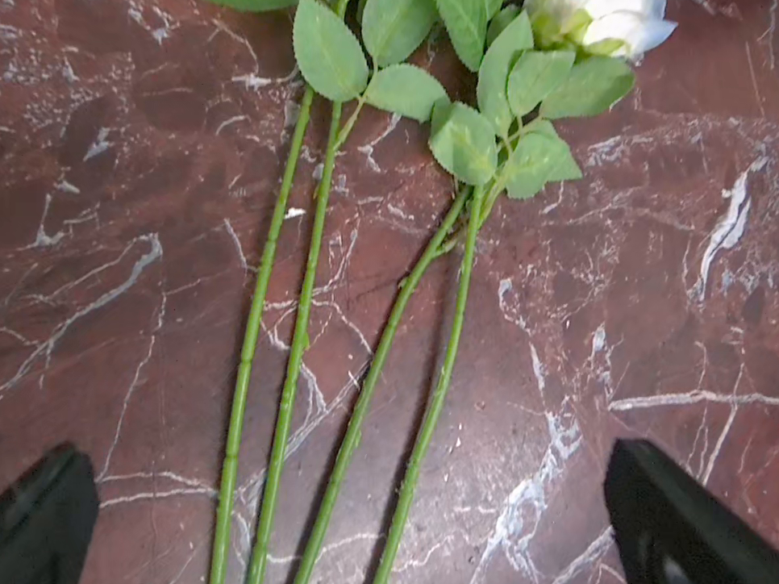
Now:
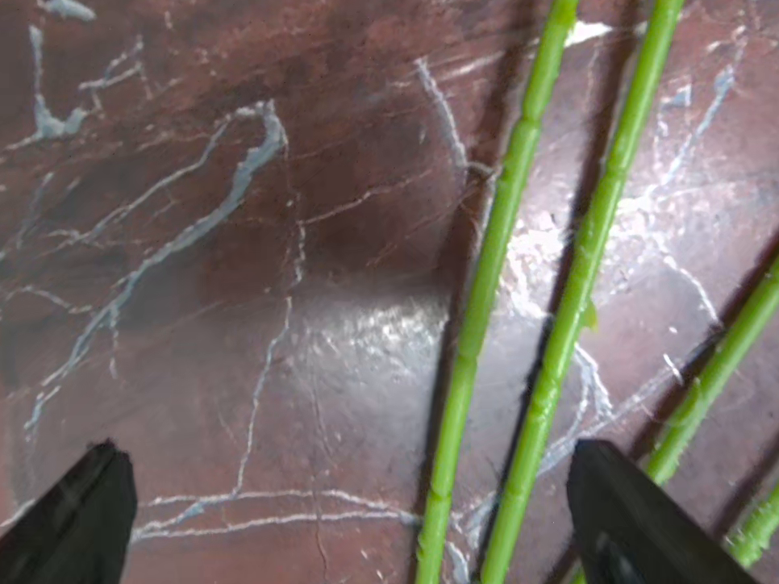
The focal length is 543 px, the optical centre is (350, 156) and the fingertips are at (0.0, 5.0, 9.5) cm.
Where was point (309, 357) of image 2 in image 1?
[159, 374]
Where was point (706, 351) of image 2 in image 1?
[368, 368]
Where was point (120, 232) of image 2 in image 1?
[66, 296]
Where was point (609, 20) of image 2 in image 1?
[304, 208]
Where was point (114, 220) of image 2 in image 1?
[65, 290]
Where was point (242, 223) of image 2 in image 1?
[133, 293]
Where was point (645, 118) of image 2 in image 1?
[321, 248]
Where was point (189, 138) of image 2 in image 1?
[113, 249]
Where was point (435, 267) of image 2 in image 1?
[231, 320]
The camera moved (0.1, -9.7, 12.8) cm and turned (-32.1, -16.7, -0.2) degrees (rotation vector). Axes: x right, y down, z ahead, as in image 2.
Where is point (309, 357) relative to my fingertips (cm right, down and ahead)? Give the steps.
In image 1: (159, 374)
Lens distortion: small
With the camera's turn undone = (159, 374) rotated by (32.1, 16.7, 0.2) degrees = (334, 53)
Shift in y = 53 − 357 = -304 px
Pixels from centre = 53 − 156 = -103 px
Depth = (focal length × move down − pixels from centre × move ahead) / shift = (543 × (-9.7) − (-103) × 12.8) / (-304) = (-5267.1 − (-1318.4)) / (-304) = -3948.7 / (-304) = 13.0 cm
Right of the camera ≈ -1.0 cm
Down from the camera ≈ 4.5 cm
From the fingertips = (right, down, depth) − fingertips = (-1.0, 4.5, 13.0) − (0.0, 5.0, 9.5) = (-1.0, -0.5, 3.5) cm
Between the fingers? no
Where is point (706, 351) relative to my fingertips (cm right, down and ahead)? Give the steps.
In image 1: (368, 368)
Lens distortion: small
With the camera's turn undone = (368, 368) rotated by (32.1, 16.7, 0.2) degrees = (531, 53)
Shift in y = 53 − 351 = -298 px
Pixels from centre = 53 − 156 = -103 px
Depth = (focal length × move down − pixels from centre × move ahead) / shift = (543 × (-9.7) − (-103) × 12.8) / (-298) = (-5267.1 − (-1318.4)) / (-298) = -3948.7 / (-298) = 13.3 cm
Right of the camera ≈ 8.7 cm
Down from the camera ≈ 4.5 cm
From the fingertips = (right, down, depth) − fingertips = (8.7, 4.5, 13.3) − (0.0, 5.0, 9.5) = (8.7, -0.5, 3.8) cm
Between the fingers? no
